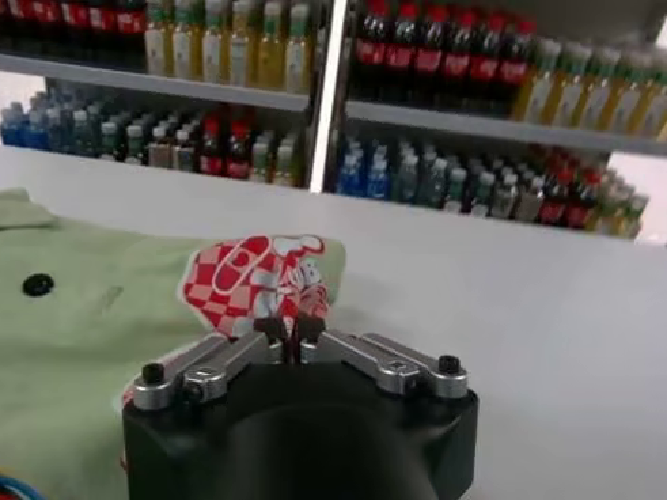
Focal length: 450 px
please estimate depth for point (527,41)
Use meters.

About 1.069 meters.

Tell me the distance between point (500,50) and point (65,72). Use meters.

About 1.075 meters.

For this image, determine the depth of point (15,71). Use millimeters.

About 1072 millimeters.

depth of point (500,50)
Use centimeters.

About 108.9 centimeters.

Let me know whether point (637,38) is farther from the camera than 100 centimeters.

Yes.

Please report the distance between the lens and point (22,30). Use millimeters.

About 1063 millimeters.

